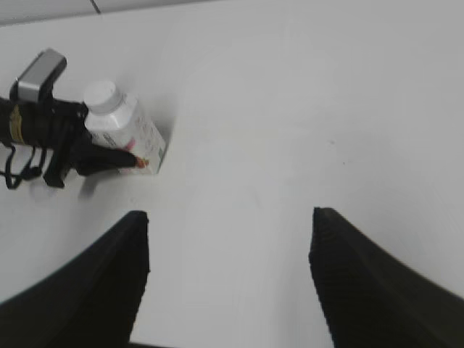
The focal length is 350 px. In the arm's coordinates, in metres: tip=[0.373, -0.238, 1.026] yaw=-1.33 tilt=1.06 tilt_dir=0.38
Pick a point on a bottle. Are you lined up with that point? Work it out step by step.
Bottle: pixel (128, 130)
Going straight down, the gripper lands at: (291, 345)
Error right in the picture ~ -0.155 m
Error up in the picture ~ 0.216 m
Picture right, in the arm's axes = (cos(yaw), sin(yaw)) = (cos(-1.33), sin(-1.33)) = (0.238, -0.971)
Picture up, in the arm's axes = (-sin(yaw), cos(yaw)) = (0.971, 0.238)
Move = error right * picture right + error up * picture up = -0.155 * (0.238, -0.971) + 0.216 * (0.971, 0.238) = (0.173, 0.202) m
Goal = tip + move = (0.373, -0.238) + (0.173, 0.202) = (0.546, -0.036) m
Distance to move = sqrt(0.173**2 + 0.202**2) = 0.266 m
Lined up (within 0.02 m)? 0.266 >= 0.02, so no
